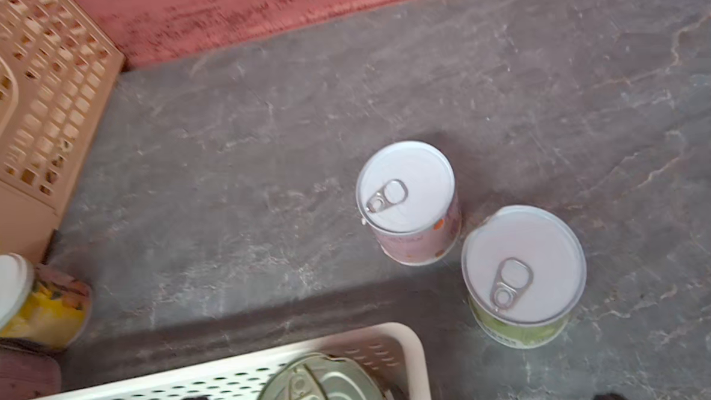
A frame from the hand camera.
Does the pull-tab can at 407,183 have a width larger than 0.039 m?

Yes.

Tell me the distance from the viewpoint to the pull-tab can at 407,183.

308 mm or so.

